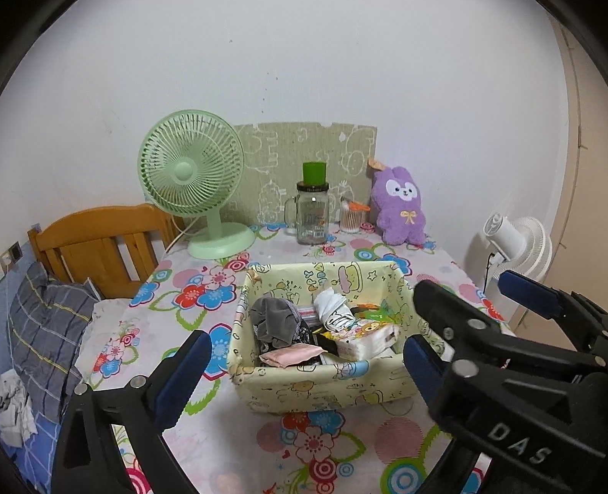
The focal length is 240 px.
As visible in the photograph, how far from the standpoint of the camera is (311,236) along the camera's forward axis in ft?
1.735

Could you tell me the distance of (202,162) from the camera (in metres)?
0.364

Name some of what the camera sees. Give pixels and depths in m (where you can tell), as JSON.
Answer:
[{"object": "wooden headboard", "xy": [101, 243]}, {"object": "crumpled white wrapper", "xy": [334, 308], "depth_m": 0.226}, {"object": "tissue pack", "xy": [365, 335], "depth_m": 0.187}, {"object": "green lid", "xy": [314, 174], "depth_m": 0.483}, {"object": "pale yellow cartoon-print fabric box", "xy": [323, 389], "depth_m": 0.175}, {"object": "purple plush bunny", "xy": [401, 207], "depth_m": 0.534}]

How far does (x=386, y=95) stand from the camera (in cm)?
51.1

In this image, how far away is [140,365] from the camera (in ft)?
0.793

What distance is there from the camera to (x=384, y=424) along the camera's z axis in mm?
188

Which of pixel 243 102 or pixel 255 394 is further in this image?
pixel 243 102

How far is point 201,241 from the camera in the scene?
1.748 ft

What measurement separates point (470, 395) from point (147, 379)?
0.105 meters

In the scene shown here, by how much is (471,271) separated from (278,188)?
83.0 centimetres

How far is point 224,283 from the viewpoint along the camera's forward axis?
0.418 m

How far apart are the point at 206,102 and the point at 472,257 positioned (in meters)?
1.049

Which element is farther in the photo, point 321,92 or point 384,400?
point 321,92

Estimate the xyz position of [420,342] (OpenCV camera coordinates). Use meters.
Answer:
(0.053, 0.043, 0.092)

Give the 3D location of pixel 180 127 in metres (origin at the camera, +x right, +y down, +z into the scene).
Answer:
(-0.213, -0.213, 0.332)

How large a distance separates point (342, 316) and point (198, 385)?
0.196m

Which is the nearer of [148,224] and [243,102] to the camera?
[243,102]

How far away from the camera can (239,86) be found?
48.3 centimetres
